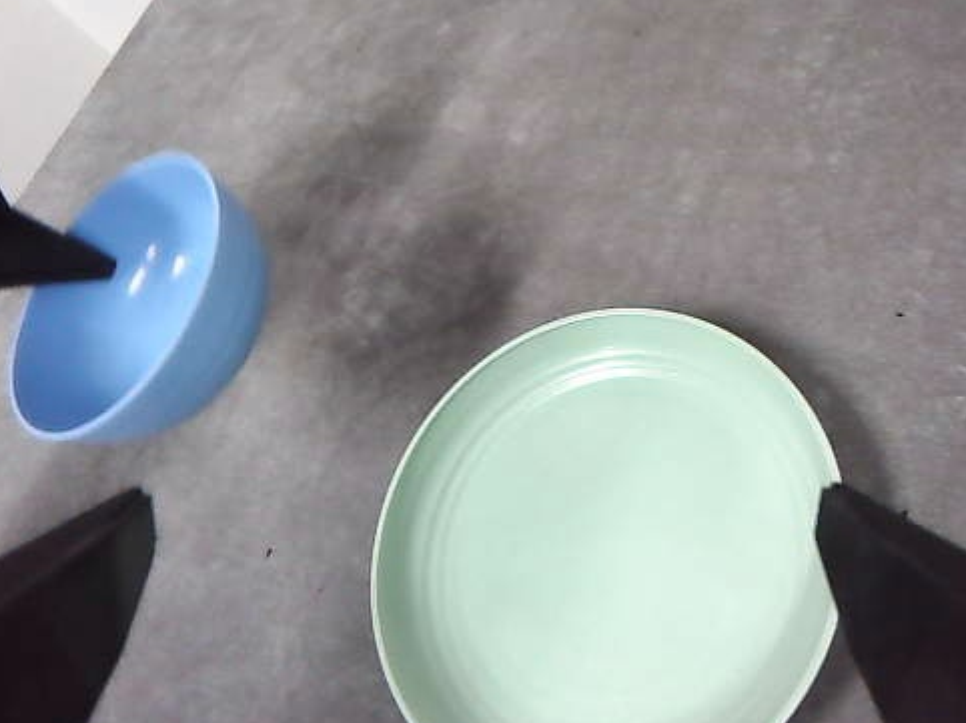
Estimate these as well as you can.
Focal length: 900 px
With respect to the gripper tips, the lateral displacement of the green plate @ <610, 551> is 5.0cm right.
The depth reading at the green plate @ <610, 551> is 36.5cm.
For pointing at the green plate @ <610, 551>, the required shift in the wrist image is down.
